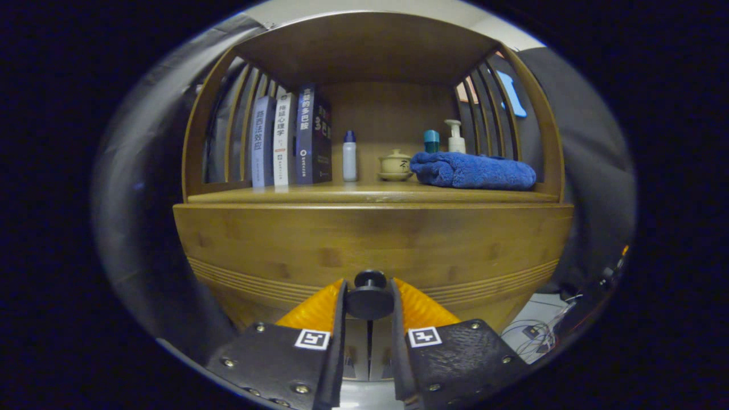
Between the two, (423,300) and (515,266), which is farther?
(515,266)

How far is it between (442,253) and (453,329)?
0.12 metres

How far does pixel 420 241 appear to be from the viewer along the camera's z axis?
0.17 metres

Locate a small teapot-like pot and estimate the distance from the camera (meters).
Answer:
(394,164), 0.454 meters

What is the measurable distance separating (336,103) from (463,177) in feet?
1.70

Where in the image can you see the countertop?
(369, 195)

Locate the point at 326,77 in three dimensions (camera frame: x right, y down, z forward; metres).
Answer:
(-0.124, -0.456, 0.395)

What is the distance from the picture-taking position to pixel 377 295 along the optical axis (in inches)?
4.63

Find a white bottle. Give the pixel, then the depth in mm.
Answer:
(349, 155), 464 mm

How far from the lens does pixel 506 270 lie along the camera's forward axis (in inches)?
7.13

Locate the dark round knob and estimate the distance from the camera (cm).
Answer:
[369,296], 11.8 cm

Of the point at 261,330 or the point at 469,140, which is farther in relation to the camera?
the point at 469,140

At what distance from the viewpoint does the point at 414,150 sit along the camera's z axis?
54.0 centimetres

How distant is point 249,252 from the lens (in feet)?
0.59

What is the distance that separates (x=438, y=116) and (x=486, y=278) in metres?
0.57

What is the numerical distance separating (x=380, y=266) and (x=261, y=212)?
0.450 ft

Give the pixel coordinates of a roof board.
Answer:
[369,50]

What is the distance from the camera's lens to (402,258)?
17.7cm

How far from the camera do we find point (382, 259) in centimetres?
17.7

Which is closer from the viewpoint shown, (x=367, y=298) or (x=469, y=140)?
(x=367, y=298)

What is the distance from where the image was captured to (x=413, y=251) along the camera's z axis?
175 mm

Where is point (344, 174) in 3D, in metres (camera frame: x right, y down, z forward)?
(-0.063, -0.114, 0.479)

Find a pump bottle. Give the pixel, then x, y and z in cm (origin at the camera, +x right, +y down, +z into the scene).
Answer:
(455, 136), at (24.4, -24.5, 44.2)
